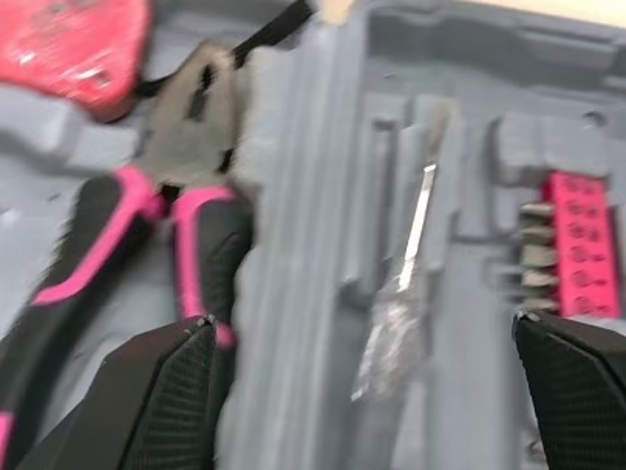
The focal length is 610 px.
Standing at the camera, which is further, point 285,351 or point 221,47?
point 221,47

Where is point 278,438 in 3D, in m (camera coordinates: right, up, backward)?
(-0.008, -0.046, -0.135)

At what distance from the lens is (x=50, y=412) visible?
0.464 feet

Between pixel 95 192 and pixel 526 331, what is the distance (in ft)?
0.377

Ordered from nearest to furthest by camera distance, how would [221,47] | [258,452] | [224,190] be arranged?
[258,452] < [224,190] < [221,47]

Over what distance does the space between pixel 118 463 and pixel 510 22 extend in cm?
19.4

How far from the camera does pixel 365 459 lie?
13.8 centimetres

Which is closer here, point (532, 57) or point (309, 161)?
point (309, 161)

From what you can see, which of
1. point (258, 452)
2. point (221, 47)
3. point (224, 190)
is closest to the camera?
point (258, 452)

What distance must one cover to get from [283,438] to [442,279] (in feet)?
0.217

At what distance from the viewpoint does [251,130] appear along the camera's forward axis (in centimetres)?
18.1

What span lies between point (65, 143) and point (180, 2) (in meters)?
0.066

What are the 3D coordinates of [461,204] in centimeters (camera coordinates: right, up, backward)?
(4.3, 0.8, -17.5)

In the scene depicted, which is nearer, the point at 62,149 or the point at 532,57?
the point at 62,149

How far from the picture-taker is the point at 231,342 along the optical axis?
0.487 feet

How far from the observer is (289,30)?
7.80 inches

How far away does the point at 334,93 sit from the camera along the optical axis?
0.610 ft

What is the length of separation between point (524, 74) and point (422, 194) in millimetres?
74

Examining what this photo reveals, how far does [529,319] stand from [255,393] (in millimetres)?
68

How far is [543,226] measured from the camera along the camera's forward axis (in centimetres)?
17.3

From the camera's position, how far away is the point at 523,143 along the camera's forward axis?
184 millimetres

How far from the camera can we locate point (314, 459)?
0.134 meters

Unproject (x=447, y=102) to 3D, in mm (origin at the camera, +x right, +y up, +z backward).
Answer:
(41, 40, -190)
